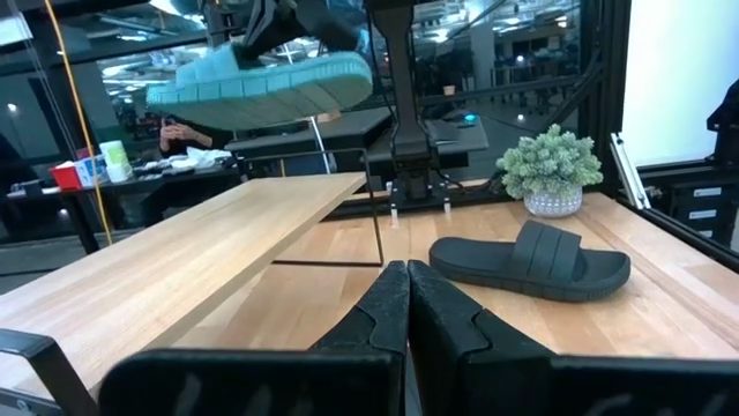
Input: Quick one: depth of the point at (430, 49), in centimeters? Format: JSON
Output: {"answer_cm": 277.4}
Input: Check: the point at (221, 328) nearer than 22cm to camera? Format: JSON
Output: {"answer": false}
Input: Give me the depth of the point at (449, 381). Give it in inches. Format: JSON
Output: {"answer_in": 2.5}
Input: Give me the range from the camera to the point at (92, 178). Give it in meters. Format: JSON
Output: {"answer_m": 2.187}
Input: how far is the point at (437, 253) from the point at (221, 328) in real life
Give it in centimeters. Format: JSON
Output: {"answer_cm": 29.6}
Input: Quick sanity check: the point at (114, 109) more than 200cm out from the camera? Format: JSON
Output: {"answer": true}
